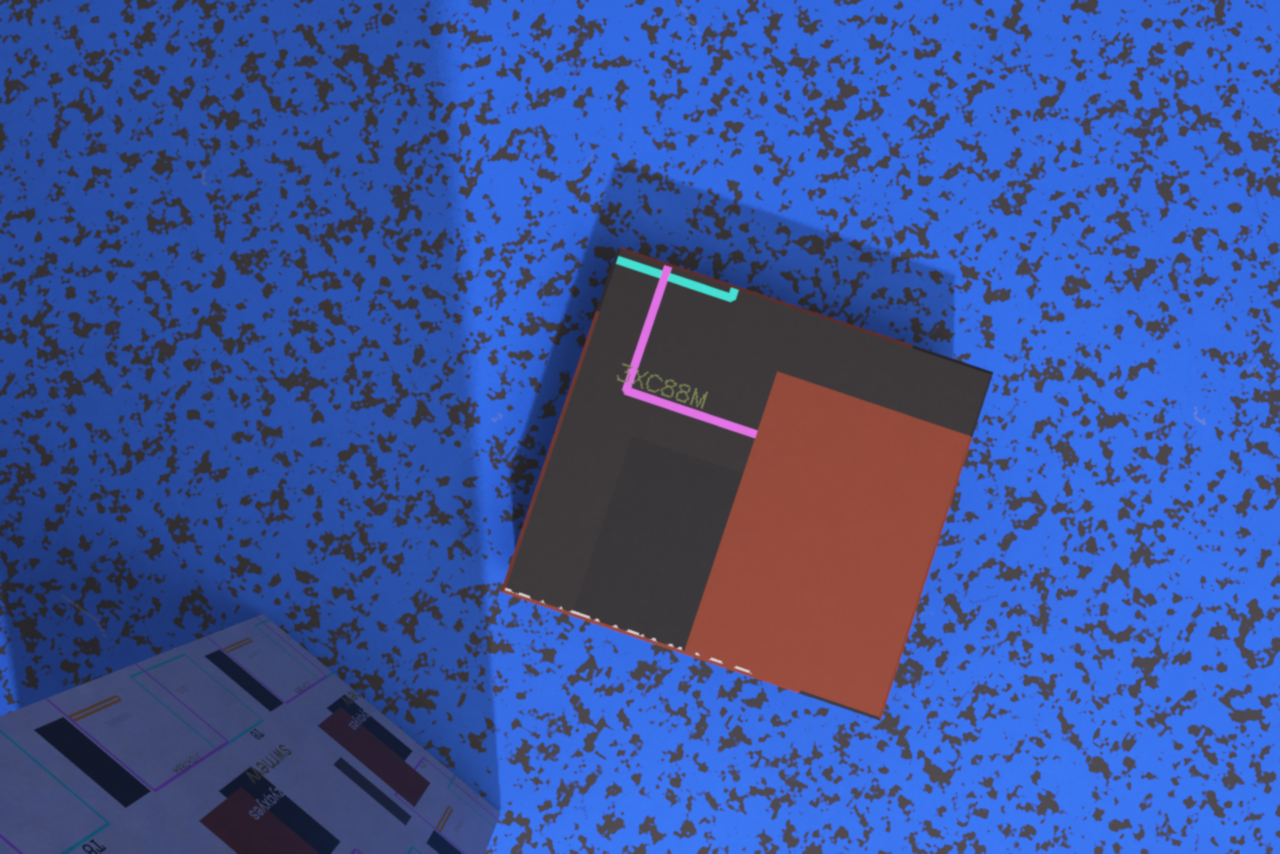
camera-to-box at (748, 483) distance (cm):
20.6
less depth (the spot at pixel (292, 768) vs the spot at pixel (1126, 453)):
spot at pixel (292, 768)
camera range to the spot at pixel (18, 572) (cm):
23.3
